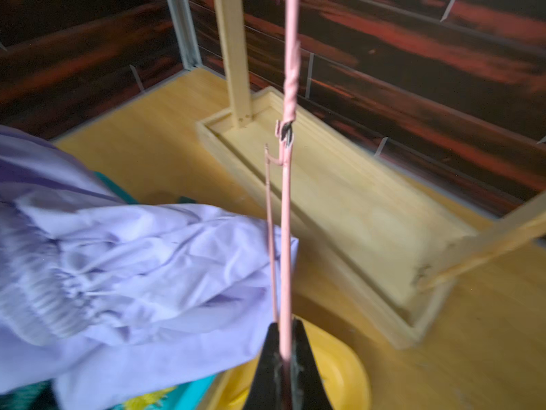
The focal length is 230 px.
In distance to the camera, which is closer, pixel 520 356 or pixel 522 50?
pixel 522 50

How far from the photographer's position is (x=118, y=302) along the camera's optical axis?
21.3 cm

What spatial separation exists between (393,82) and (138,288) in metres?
0.533

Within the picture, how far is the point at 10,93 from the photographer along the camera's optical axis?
52.3 cm

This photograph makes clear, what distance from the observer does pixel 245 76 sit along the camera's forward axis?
1.687 ft

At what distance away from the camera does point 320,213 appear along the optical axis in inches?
18.29

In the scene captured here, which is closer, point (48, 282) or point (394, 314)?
point (48, 282)

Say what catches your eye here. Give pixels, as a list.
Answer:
- pink wire hanger [286, 248]
- yellow shorts [147, 401]

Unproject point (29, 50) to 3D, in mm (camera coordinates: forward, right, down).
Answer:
(514, -532, -315)

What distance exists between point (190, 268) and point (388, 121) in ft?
1.656

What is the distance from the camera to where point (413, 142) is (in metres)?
0.504

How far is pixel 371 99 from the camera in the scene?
0.506m

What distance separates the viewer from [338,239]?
43.5 centimetres

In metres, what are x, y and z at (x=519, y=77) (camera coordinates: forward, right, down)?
(0.337, 0.377, -0.182)

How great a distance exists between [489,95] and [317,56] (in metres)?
0.336

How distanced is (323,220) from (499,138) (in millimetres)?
340

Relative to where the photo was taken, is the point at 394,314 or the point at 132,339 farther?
the point at 394,314

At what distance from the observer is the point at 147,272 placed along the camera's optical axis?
216 mm
